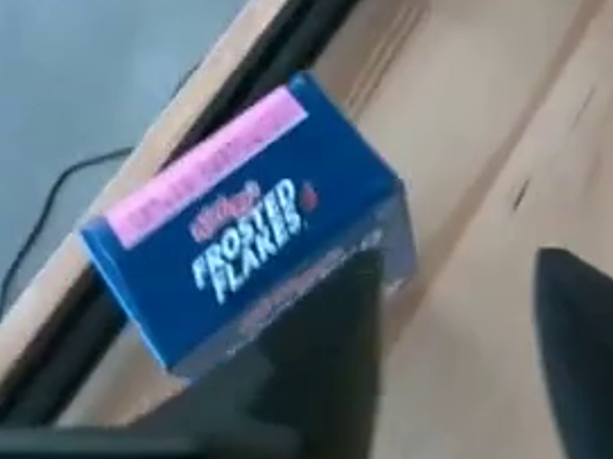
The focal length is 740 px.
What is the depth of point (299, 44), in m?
0.32
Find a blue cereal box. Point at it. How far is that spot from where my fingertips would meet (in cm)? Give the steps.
Where the fingertips would meet: at (471, 285), depth ≈ 11.0 cm
Blue cereal box: at (274, 200), depth ≈ 19.1 cm
Forward = object depth − fingertip depth = 19.1 − 11.0 = 8.1 cm
Right of the fingertips ≈ -4.4 cm
Down from the fingertips ≈ -0.8 cm
Total distance = √(forward² + right² + down²) = √(8.1² + (-4.4)² + (-0.8)²) = 9.3 cm
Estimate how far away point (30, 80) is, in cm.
138.4
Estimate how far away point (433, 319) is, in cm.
28.7
